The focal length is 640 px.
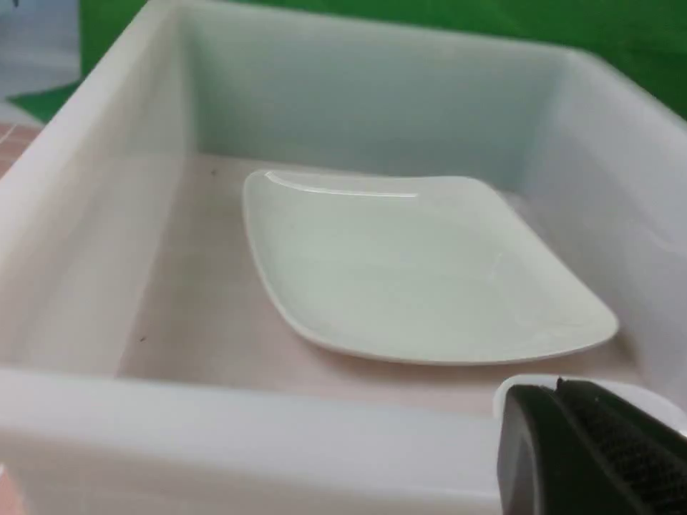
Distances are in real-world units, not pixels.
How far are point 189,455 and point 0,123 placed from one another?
1.882 feet

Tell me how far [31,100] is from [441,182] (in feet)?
1.434

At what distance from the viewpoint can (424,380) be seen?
41.0 cm

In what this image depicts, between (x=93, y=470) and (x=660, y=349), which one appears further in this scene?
(x=660, y=349)

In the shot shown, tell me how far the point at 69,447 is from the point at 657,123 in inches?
17.39

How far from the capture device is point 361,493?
15.5 cm

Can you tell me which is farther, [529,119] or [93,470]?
[529,119]

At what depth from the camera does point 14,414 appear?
0.529ft

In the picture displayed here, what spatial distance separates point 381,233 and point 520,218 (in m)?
0.145

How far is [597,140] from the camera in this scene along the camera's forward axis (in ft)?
1.729

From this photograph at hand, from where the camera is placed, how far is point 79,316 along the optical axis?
0.979ft

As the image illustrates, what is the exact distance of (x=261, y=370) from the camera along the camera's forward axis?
1.270ft

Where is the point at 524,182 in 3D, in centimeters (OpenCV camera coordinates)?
(17.6, -7.3, 64.2)

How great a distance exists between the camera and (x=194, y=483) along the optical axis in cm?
16.0

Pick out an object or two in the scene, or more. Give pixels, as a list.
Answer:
- dish (659, 403)

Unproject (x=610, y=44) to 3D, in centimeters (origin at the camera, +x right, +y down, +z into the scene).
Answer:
(24.9, -19.9, 62.2)

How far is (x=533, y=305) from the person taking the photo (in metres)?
0.505
